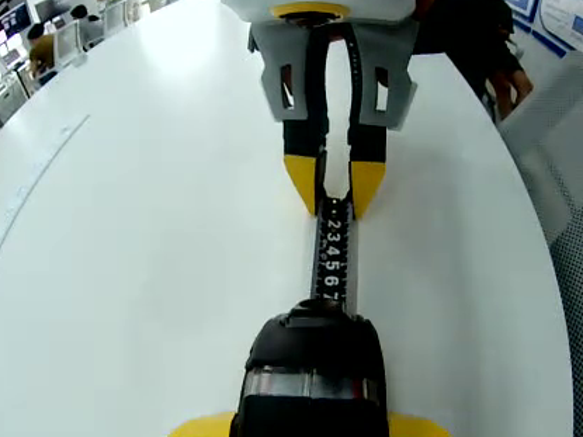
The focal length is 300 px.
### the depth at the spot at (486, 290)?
It's 0.164 metres away.

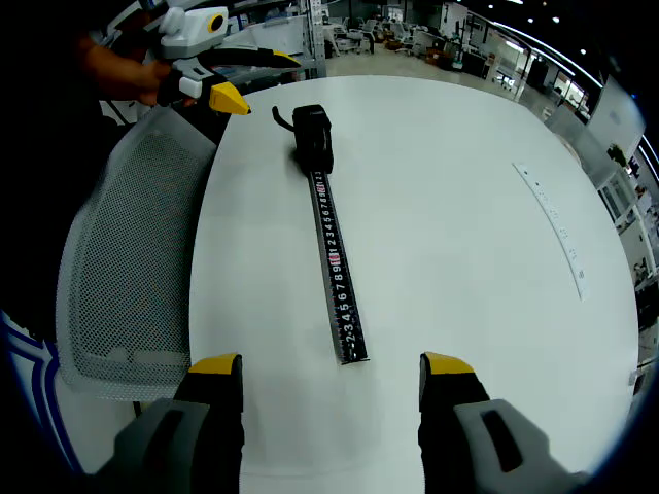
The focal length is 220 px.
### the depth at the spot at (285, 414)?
It's 0.164 metres away.

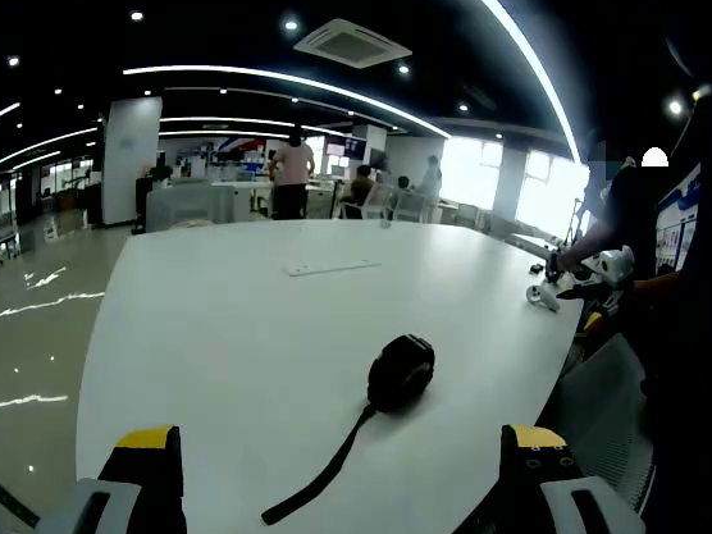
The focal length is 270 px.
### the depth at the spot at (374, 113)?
It's 5.574 metres away.

